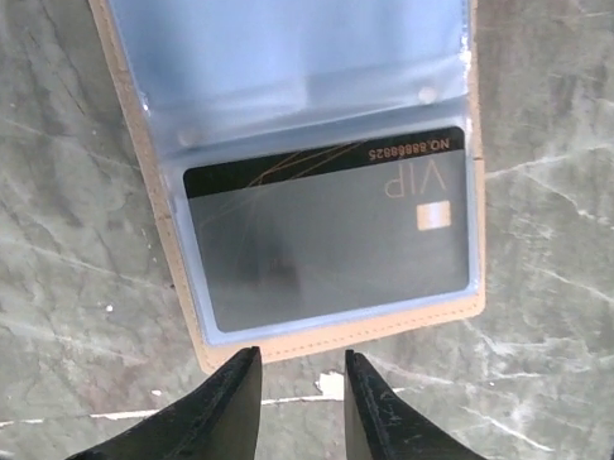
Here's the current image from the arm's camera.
**Question:** What is the fingertip distance to the card holder @ (305,127)?
**Answer:** 6.8 cm.

**Question:** Left/right offset of the thin black card with respect to the end effector?
**Answer:** Right 0.8 cm.

**Question:** would 2 cm of forward travel leave the gripper short of the thin black card
**Answer:** Yes.

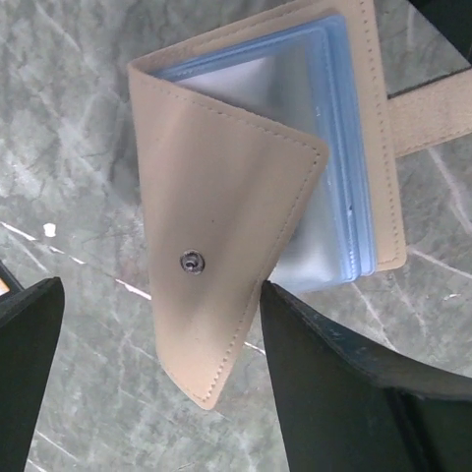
**Question:** What is the fingertip distance to the card holder @ (226,196)?
**Answer:** 4.0 cm.

